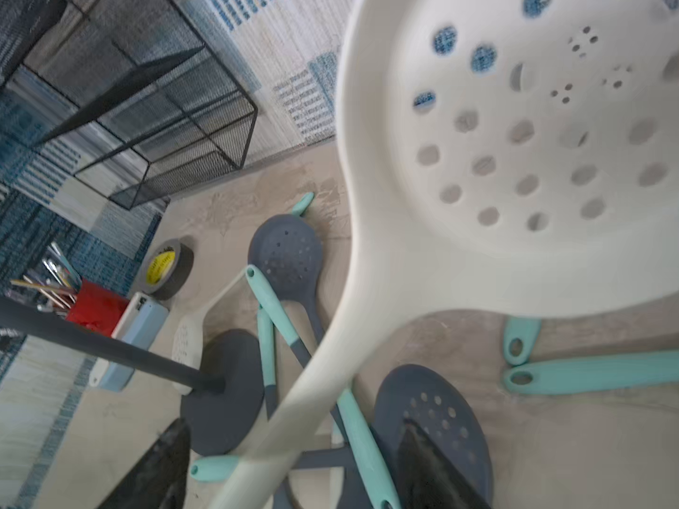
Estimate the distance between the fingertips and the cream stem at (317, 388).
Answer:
0.9 inches
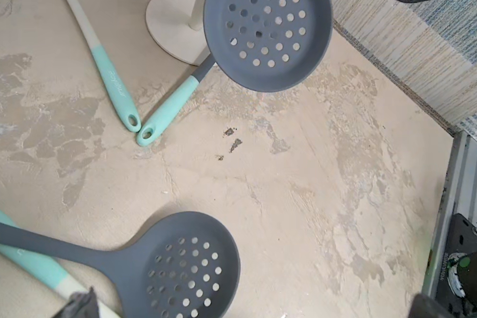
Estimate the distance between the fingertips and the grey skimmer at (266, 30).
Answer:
8.3 inches
